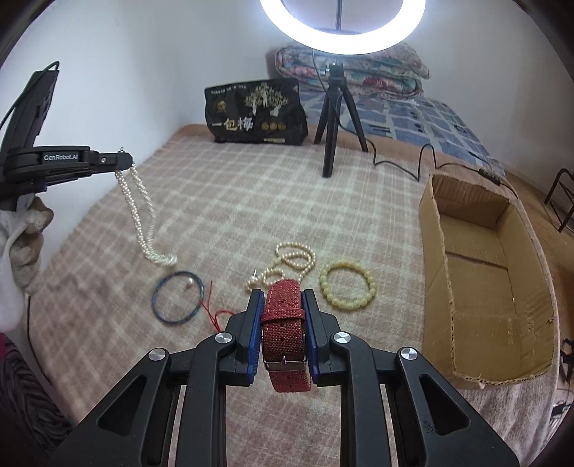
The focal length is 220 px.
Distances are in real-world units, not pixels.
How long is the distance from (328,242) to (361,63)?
973mm

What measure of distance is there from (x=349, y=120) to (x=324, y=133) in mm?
178

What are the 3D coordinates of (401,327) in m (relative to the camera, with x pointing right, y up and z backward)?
(0.115, -0.085, -0.180)

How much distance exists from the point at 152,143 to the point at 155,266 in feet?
1.464

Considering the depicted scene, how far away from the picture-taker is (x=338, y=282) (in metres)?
0.223

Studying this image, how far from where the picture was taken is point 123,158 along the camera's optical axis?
0.174 m

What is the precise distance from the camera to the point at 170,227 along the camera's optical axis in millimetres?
303

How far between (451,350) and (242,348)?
0.456 ft

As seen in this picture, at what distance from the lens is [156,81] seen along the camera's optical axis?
0.428m

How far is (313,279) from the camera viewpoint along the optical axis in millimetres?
230

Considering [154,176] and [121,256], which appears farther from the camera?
[154,176]

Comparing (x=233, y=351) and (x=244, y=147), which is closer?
(x=233, y=351)

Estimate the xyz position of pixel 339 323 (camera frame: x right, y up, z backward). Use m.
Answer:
(0.054, -0.079, -0.193)

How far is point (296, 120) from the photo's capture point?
0.404 meters

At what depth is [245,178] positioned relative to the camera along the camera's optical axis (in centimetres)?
36.8

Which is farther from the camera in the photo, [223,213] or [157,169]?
[157,169]

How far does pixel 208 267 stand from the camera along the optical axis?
25.1 cm

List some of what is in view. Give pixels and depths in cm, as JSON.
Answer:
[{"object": "plaid blanket", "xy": [222, 208], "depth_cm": 32.1}]
